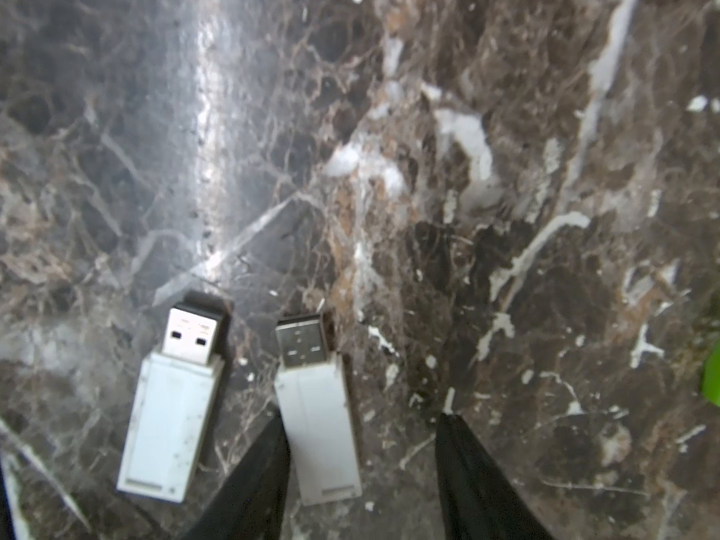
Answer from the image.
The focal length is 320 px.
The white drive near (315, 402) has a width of 1.9 centimeters.
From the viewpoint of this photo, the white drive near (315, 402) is 8.9 centimeters away.
